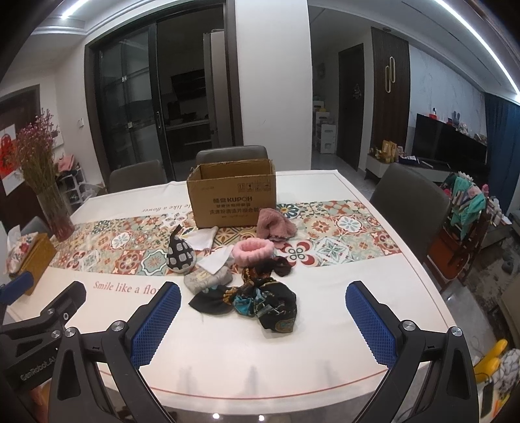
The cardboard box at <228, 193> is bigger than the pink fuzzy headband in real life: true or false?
True.
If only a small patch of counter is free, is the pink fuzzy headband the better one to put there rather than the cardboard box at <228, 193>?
Yes.
